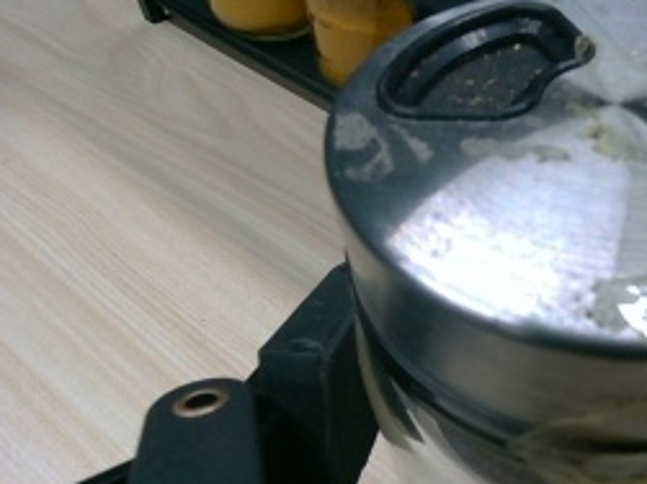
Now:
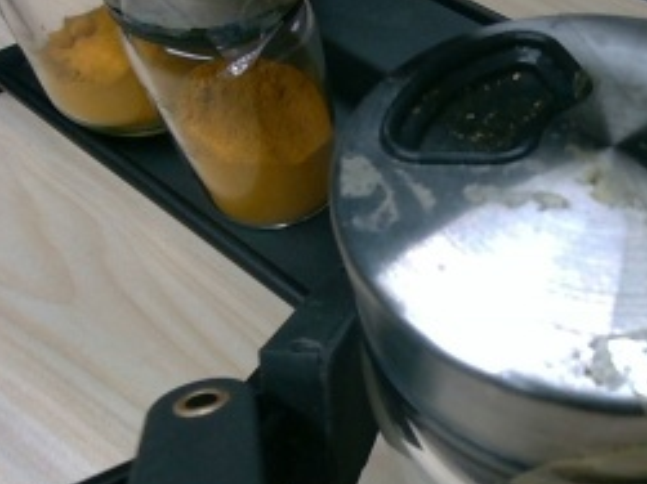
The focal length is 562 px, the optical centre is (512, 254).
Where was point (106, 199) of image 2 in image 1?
[245, 84]
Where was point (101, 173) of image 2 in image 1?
[239, 69]
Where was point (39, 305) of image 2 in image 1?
[209, 138]
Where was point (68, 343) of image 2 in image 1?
[232, 160]
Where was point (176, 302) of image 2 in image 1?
[303, 141]
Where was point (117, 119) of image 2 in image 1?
[259, 25]
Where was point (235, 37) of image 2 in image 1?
out of view
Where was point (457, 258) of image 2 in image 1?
moved
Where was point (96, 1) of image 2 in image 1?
out of view
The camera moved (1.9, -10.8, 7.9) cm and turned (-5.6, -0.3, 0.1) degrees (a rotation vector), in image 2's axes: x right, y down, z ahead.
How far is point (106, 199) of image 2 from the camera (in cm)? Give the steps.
In image 1: (245, 84)
Lens distortion: small
Without the rotation = (245, 84) rotated by (5.6, 0.3, -0.1) degrees = (239, 23)
Parallax in y = 23 − 199 = -176 px
Pixels from centre = 23 − 254 = -231 px
Depth = (focal length × move down − pixels from centre × move ahead) ÷ parallax = (562 × (-10.8) − (-231) × 7.9) ÷ (-176) = (-6069.6 − (-1824.9)) ÷ (-176) = -4244.7 ÷ (-176) = 24.1 cm
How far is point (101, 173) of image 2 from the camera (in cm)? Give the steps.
In image 1: (239, 69)
Lens distortion: small
Without the rotation = (239, 69) rotated by (5.6, 0.3, -0.1) degrees = (232, 7)
Parallax in y = 7 − 173 = -166 px
Pixels from centre = 7 − 254 = -247 px
Depth = (focal length × move down − pixels from centre × move ahead) ÷ parallax = (562 × (-10.8) − (-247) × 7.9) ÷ (-166) = (-6069.6 − (-1951.3)) ÷ (-166) = -4118.3 ÷ (-166) = 24.8 cm
